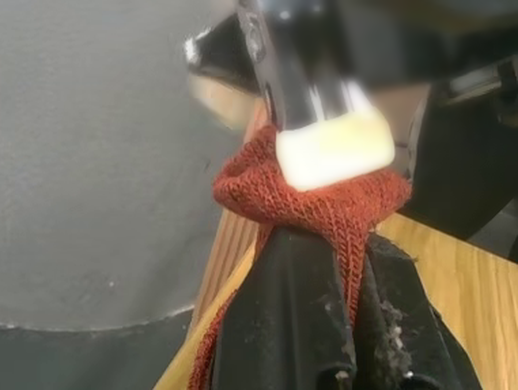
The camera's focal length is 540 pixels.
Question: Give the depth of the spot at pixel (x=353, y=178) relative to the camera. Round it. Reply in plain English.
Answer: The spot at pixel (x=353, y=178) sits about 9 centimeters away.

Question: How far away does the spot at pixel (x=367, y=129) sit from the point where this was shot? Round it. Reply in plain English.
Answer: The spot at pixel (x=367, y=129) sits about 9 centimeters away.

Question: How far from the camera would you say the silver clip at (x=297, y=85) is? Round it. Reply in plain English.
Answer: Around 9 centimeters.

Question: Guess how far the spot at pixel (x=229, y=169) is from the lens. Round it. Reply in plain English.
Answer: I'd say 10 centimeters.

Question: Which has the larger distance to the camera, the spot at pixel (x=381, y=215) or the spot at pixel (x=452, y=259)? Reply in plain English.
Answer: That would be the spot at pixel (x=452, y=259).

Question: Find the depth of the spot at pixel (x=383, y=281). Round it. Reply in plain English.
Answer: The depth is 7 centimeters.

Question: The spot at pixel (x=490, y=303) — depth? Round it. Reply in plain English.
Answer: Maybe 44 centimeters.

